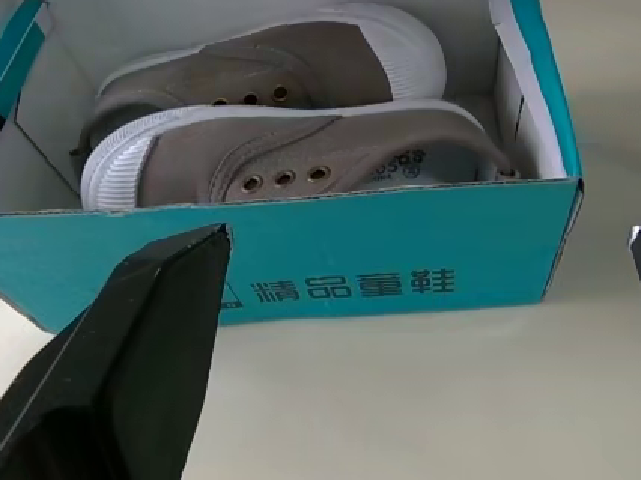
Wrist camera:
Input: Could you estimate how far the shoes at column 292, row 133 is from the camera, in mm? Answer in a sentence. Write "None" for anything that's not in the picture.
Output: In this image, the depth of the shoes at column 292, row 133 is roughly 226 millimeters.
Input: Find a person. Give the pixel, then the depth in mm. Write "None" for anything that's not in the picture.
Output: None
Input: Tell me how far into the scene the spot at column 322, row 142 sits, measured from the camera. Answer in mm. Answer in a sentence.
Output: The spot at column 322, row 142 appears at a camera distance of 223 millimeters.
